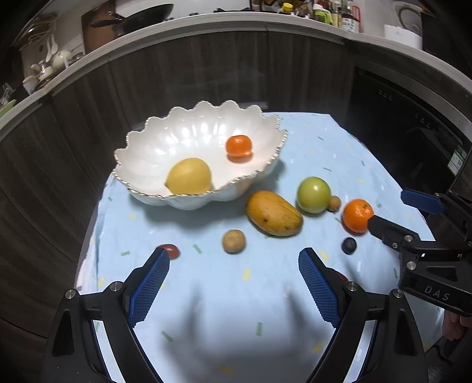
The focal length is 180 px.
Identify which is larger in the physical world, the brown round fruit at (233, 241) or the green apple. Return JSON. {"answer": "green apple"}
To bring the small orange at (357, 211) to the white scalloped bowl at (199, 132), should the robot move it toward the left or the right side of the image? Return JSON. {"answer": "left"}
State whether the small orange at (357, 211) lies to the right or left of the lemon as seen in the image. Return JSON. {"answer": "right"}
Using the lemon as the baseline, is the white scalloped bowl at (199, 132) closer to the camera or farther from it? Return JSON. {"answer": "farther"}
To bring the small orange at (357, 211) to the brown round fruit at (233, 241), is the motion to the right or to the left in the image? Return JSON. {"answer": "left"}
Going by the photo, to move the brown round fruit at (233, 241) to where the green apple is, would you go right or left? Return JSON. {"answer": "right"}
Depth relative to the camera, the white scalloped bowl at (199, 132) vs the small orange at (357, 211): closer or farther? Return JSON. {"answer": "farther"}
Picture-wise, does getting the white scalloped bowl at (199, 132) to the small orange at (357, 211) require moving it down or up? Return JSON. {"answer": "down"}
